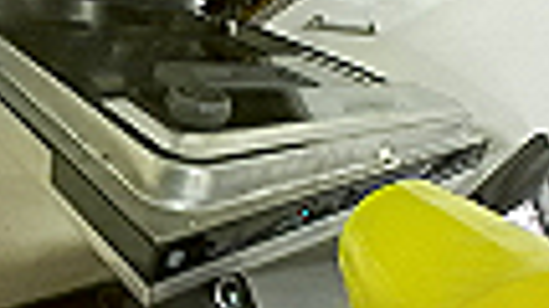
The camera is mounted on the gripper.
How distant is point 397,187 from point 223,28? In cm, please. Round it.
Just about 90 centimeters.
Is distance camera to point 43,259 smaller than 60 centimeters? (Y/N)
N
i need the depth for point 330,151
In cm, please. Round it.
That's 45 centimeters.
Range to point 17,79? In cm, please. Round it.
Estimated at 47 centimeters.
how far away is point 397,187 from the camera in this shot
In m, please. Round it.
About 0.19 meters.
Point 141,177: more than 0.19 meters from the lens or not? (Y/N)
Y
